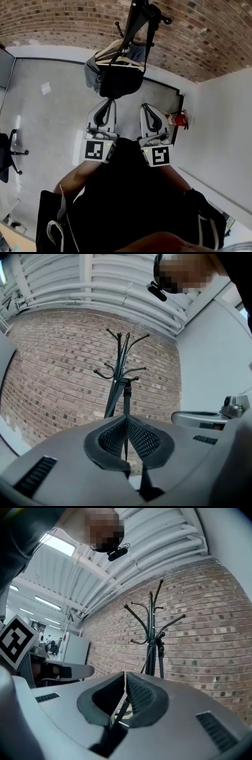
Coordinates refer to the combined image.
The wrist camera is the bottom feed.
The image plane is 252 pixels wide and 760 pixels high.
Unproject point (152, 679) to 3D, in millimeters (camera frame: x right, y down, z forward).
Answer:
(32, 55, 79)

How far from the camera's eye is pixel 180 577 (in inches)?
26.43

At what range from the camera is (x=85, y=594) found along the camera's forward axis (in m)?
2.123

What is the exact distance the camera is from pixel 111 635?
123.1 centimetres

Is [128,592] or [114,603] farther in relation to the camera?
[114,603]

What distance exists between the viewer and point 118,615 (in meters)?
1.300

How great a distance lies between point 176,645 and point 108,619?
1269 millimetres

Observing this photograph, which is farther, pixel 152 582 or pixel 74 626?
pixel 74 626

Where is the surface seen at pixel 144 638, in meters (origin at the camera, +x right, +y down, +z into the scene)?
(0.206, 0.045, 0.792)

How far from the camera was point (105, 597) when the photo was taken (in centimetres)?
165.9

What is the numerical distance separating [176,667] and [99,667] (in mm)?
1166

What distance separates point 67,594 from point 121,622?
265.6 cm

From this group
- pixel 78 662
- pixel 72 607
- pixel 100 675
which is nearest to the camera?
pixel 100 675

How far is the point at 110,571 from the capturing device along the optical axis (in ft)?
4.425

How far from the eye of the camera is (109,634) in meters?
1.295

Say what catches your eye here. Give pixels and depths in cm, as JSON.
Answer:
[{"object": "rack", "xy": [151, 631], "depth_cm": 42.6}]

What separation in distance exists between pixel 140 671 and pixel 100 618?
1625mm

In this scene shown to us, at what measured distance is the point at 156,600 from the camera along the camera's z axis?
834mm
